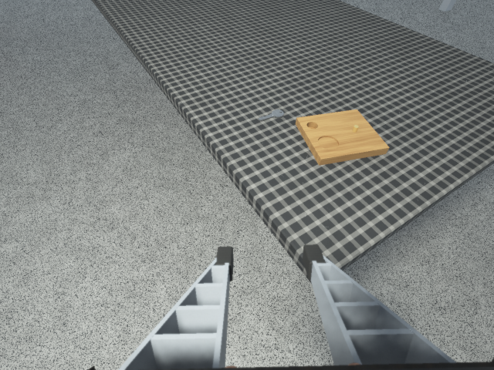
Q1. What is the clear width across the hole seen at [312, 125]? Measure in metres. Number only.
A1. 0.02

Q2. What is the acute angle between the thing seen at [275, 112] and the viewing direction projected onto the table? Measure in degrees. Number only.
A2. 54

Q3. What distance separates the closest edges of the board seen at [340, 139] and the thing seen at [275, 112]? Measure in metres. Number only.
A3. 0.03

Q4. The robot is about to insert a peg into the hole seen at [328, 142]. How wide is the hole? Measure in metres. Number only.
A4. 0.03

